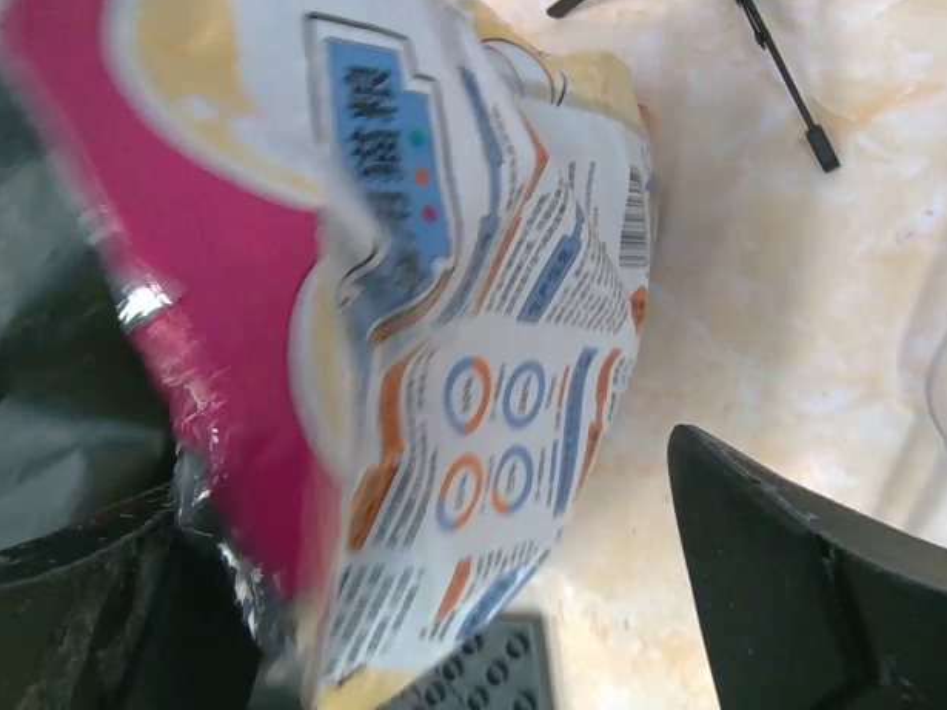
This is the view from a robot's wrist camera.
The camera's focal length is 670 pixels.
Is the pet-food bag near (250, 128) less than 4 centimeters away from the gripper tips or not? no
